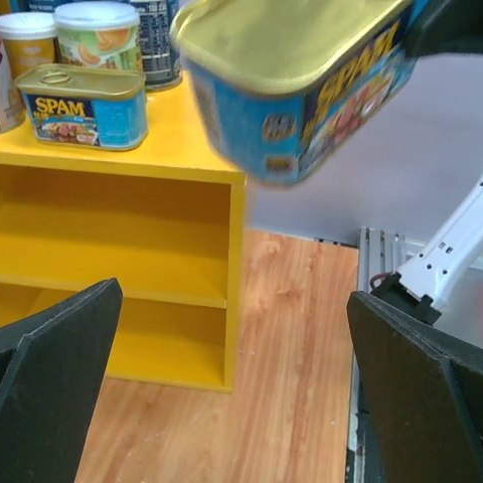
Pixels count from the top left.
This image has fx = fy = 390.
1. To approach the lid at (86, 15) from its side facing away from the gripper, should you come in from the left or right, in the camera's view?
Left.
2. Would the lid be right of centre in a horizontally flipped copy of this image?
Yes.
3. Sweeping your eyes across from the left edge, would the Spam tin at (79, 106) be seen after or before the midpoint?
Before.
